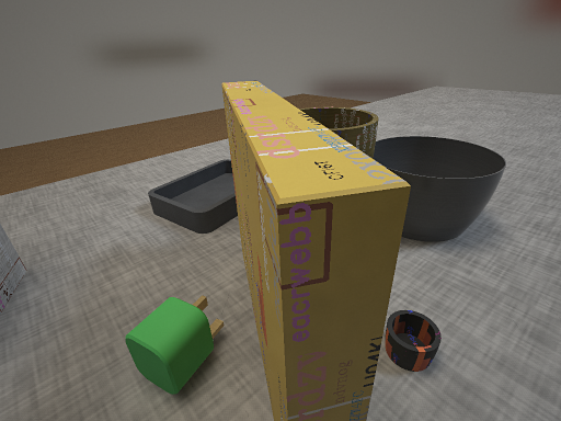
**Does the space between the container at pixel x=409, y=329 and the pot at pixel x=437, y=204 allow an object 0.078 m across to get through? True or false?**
True

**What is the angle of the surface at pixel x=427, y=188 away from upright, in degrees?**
3

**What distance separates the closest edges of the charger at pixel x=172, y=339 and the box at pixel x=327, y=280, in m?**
0.023

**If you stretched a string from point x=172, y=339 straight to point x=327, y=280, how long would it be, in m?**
0.142

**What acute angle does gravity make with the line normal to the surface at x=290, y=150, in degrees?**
0

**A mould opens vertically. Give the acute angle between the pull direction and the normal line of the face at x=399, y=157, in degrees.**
82

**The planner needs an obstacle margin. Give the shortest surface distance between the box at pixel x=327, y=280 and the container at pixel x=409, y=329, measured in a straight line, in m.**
0.054

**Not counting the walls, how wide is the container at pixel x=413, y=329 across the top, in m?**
0.026

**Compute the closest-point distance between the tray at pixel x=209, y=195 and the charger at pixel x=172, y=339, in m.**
0.127

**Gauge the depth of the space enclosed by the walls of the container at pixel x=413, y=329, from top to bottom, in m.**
0.019

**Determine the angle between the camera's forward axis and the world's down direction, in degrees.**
61

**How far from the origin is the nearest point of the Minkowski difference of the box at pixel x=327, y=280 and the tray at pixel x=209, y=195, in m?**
0.059

